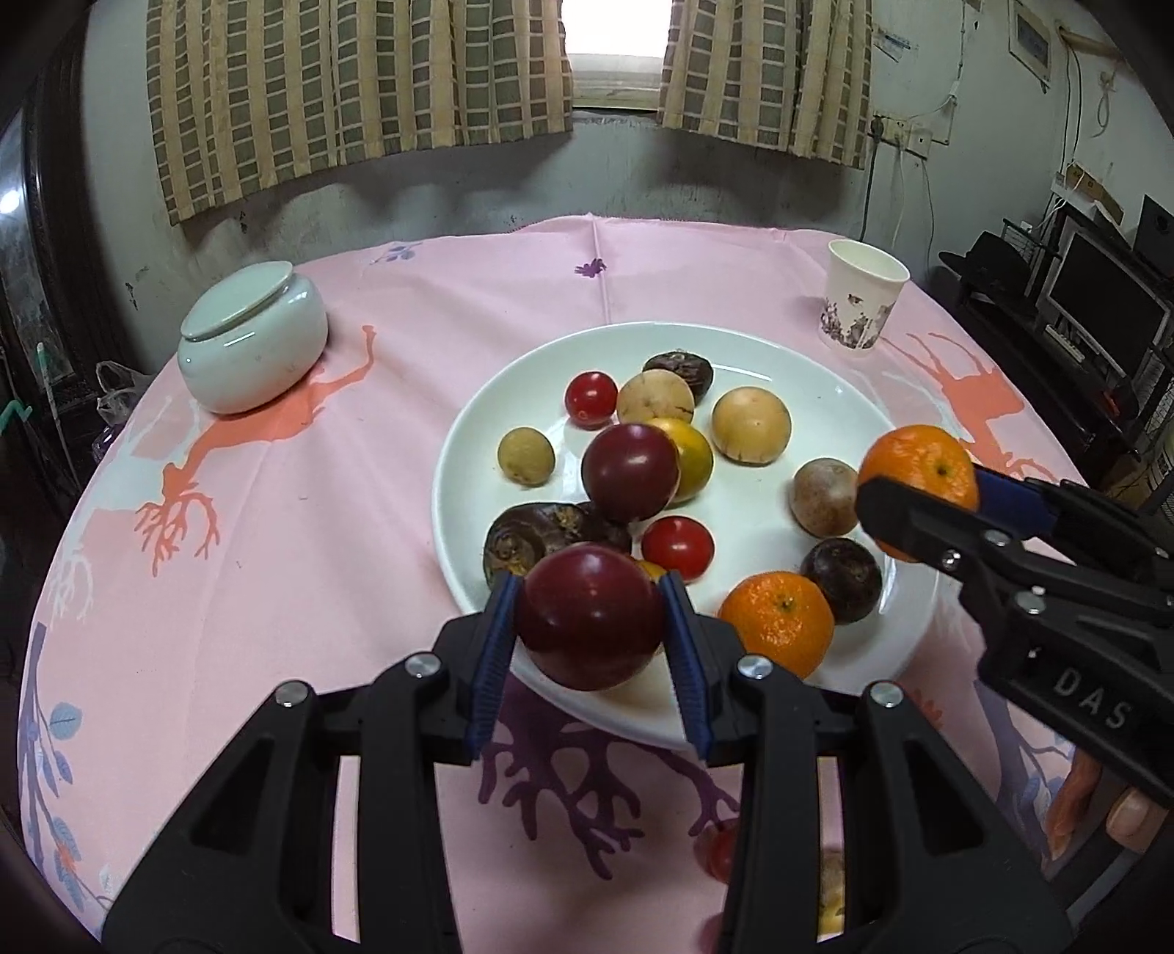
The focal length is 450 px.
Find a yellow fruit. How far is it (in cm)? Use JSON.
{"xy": [695, 455], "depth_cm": 20.1}
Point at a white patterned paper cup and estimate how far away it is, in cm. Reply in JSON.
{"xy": [866, 279], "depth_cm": 26.5}
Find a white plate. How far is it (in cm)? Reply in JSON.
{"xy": [752, 525], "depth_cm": 21.4}
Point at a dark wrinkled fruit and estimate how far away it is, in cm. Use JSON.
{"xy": [687, 365], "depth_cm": 26.0}
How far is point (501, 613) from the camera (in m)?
0.10
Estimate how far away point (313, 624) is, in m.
0.17
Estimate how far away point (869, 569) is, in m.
0.17
